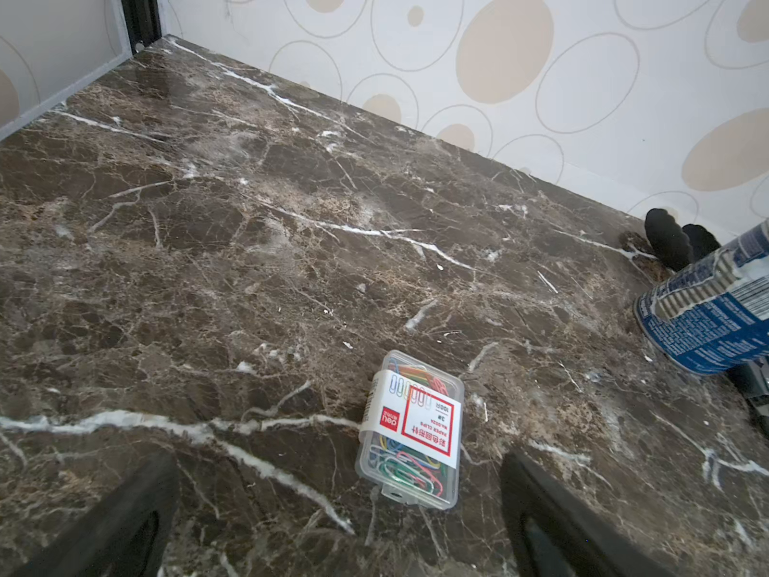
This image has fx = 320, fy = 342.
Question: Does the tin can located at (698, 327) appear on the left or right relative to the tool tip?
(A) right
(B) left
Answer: (A) right

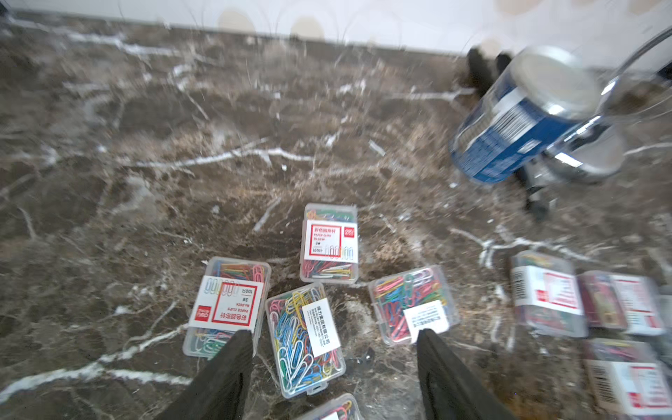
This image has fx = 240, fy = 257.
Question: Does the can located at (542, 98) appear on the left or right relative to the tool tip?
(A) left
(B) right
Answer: (B) right

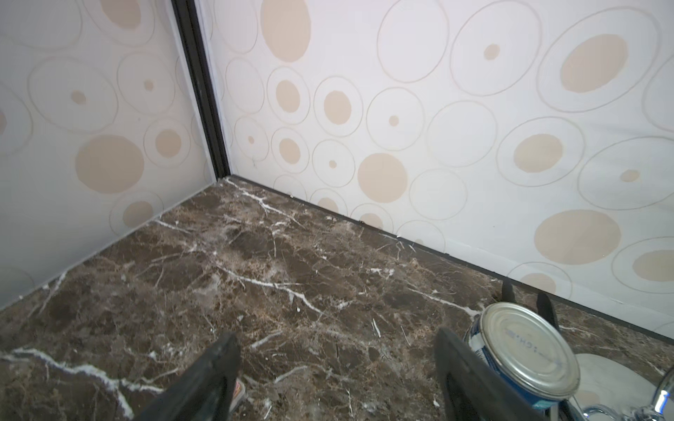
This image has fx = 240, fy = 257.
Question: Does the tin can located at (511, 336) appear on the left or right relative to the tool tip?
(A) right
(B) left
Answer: (A) right

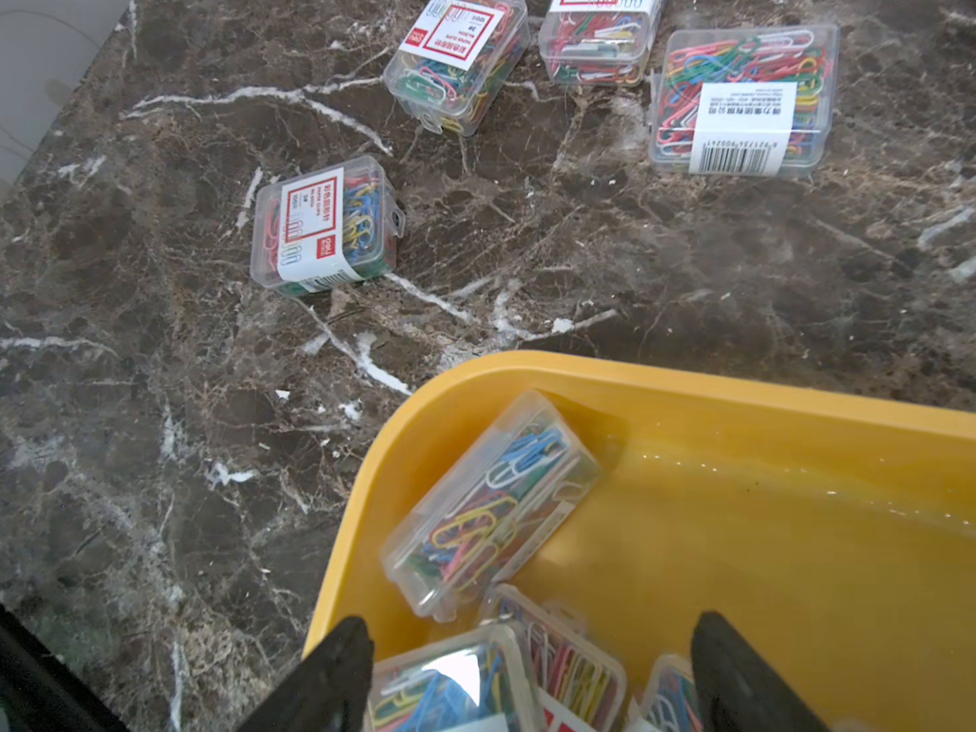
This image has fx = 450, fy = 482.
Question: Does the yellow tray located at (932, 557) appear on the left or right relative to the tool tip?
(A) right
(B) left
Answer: (A) right

